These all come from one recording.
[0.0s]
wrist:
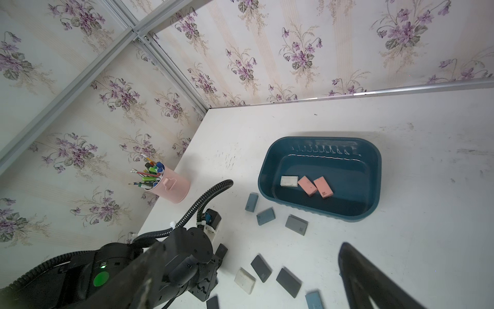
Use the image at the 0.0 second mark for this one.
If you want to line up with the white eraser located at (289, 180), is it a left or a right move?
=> right
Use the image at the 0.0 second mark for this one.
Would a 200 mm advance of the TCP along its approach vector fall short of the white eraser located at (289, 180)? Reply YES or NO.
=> YES.
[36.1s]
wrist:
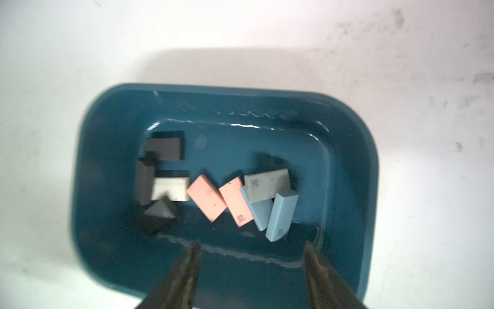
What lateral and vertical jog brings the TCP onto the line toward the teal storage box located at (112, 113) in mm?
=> 130 to the left, then 47 up
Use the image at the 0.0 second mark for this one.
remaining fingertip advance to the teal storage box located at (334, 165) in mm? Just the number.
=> 305
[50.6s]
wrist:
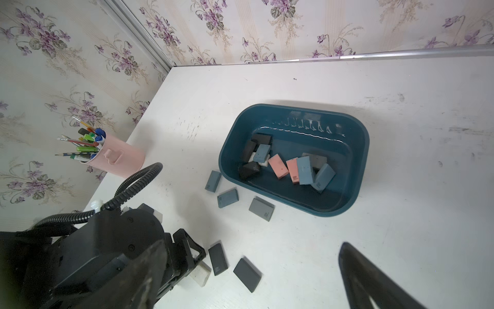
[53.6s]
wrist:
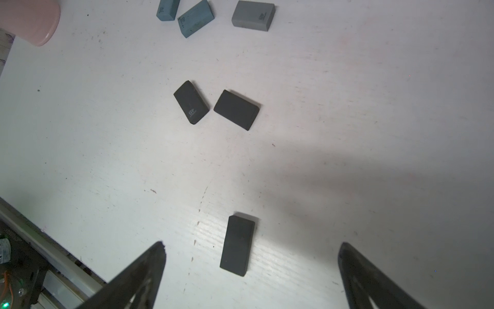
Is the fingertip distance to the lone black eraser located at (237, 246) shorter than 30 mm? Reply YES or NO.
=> NO.
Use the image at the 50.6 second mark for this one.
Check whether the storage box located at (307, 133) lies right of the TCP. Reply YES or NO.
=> YES.
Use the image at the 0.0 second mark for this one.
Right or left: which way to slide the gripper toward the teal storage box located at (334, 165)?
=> right
